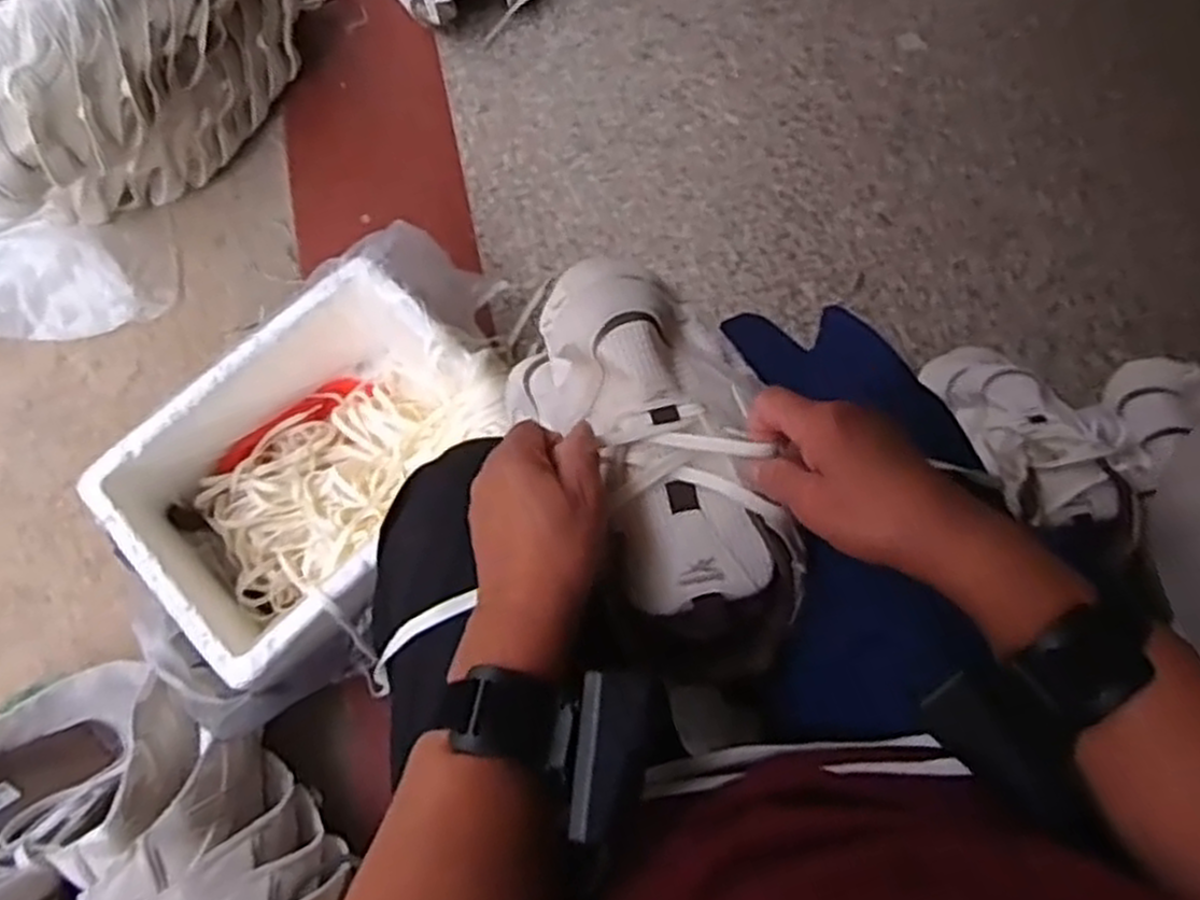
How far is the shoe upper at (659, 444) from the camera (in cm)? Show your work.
Endpoints: (581, 261), (770, 663)
Physical size ≈ 26.5 cm
Size in the image = √((770 − 581)² + (663 − 261)²) = 444 px
Focal length ≈ 850 px
Distance = focal length × physical size ÷ size in the image = 850 × 26.5 ÷ 444 = 50.7 cm
